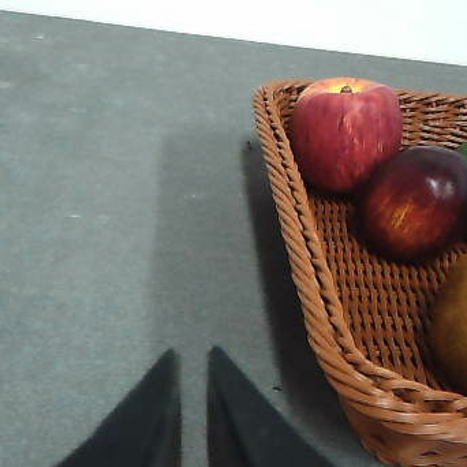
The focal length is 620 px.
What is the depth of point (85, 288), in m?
0.31
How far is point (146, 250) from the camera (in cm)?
34.5
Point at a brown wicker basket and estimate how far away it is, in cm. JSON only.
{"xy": [365, 302], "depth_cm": 31.6}
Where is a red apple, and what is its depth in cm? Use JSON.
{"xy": [346, 120], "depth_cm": 36.2}
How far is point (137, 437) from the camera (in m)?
0.09
